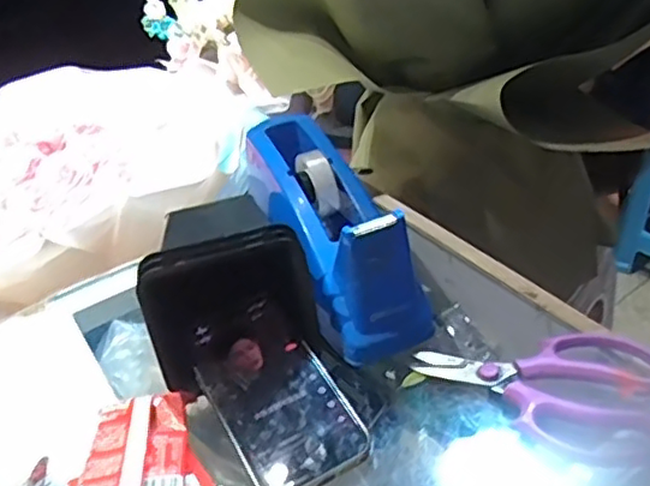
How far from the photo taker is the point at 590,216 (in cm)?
79.8

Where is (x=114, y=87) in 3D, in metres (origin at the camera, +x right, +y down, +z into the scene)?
(-0.334, -0.249, 1.093)

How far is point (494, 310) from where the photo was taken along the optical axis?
1.820ft

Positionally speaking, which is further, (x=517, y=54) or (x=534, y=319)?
(x=517, y=54)

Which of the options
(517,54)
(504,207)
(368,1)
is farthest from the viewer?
(504,207)

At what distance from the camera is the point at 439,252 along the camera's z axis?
0.585m

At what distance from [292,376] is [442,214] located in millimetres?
361

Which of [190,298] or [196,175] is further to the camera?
[196,175]

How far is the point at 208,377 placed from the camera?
0.449m

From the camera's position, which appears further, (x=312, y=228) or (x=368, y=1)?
(x=368, y=1)

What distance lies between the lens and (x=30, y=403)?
0.494 m

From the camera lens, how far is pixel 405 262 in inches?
17.90

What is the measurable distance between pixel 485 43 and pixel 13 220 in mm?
558

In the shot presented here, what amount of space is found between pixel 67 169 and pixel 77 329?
339 mm

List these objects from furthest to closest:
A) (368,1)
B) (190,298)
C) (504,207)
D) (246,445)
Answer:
(504,207) > (368,1) > (190,298) > (246,445)

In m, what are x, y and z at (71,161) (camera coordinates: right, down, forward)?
(-0.310, -0.100, 0.844)

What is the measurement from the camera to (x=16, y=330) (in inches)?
21.98

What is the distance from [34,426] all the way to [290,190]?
9.59 inches

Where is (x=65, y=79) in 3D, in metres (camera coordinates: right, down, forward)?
(-0.406, -0.256, 1.077)

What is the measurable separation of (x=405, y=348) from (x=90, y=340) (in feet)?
0.834

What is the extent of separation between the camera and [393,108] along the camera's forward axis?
2.523 ft

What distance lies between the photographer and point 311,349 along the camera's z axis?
46.0 centimetres

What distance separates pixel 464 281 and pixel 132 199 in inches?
14.72
